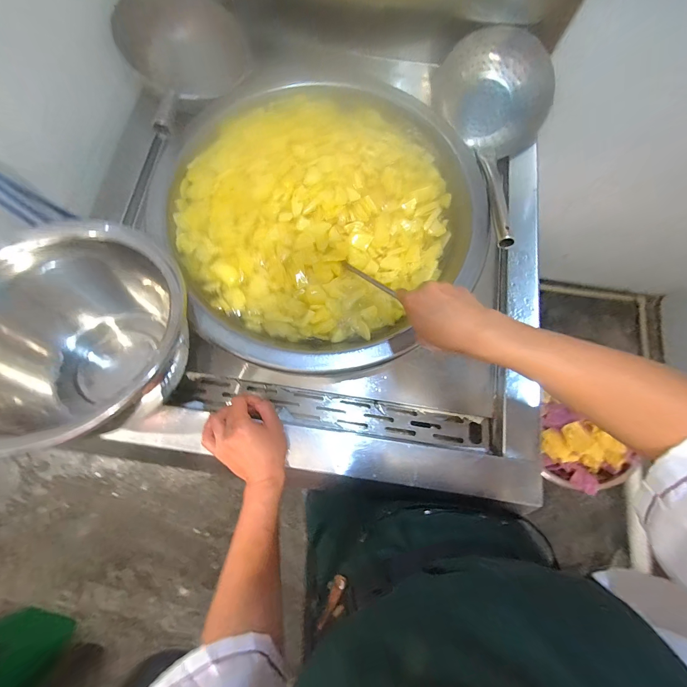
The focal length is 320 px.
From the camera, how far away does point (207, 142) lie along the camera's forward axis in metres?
0.595

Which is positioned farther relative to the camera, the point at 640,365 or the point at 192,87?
the point at 192,87

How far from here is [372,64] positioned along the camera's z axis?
0.676 meters

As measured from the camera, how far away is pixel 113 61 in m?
0.554

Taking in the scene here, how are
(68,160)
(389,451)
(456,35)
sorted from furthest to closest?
(456,35), (68,160), (389,451)

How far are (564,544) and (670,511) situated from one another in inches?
54.60

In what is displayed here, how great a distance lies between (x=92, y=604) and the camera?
1.136 meters

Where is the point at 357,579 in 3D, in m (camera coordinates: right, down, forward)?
(0.015, 0.247, 0.334)

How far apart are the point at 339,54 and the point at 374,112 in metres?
0.190

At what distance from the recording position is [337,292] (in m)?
0.563

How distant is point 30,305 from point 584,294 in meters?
1.949

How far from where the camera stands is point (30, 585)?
112.9 cm

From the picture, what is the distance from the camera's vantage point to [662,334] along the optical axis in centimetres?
148.6

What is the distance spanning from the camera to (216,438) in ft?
1.449

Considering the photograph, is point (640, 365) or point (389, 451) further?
point (389, 451)

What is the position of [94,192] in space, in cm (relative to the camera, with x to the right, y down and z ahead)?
(-45.7, -27.8, 58.6)

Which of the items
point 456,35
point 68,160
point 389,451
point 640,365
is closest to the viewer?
point 640,365

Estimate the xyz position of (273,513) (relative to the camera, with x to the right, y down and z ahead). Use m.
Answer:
(-0.087, 0.210, 0.396)

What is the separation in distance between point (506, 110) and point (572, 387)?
63.2 centimetres

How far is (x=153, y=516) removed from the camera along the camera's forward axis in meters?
1.283

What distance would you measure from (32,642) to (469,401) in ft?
5.046

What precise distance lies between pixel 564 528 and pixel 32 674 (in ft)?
6.221

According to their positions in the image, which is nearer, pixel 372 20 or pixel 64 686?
pixel 372 20
